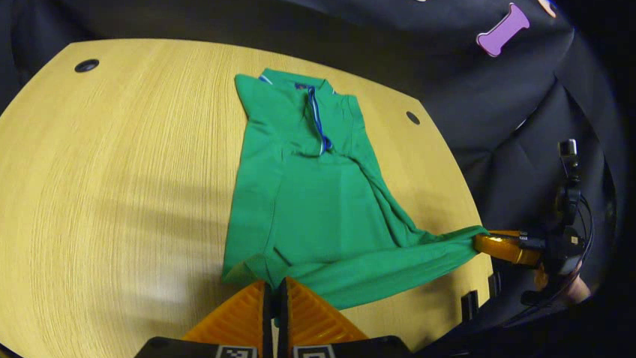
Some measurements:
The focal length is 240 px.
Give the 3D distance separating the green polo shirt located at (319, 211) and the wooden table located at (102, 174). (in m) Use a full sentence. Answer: The green polo shirt located at (319, 211) and the wooden table located at (102, 174) are 0.302 m apart.
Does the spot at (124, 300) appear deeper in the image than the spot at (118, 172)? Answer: no
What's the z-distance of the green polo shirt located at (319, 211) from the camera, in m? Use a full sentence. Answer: The distance between the lens and the green polo shirt located at (319, 211) is 0.331 m.
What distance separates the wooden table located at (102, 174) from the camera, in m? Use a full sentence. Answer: The camera depth at the wooden table located at (102, 174) is 0.212 m.
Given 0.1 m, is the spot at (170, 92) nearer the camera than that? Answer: no
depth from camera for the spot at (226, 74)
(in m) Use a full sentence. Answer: The estimated depth of the spot at (226, 74) from the camera is 0.414 m.
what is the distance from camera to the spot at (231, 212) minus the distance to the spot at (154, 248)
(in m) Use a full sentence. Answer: Relative to the camera, the spot at (231, 212) is deeper than the spot at (154, 248) by 0.069 m.
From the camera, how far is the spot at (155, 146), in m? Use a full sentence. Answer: The spot at (155, 146) lies at roughly 0.272 m from the camera.
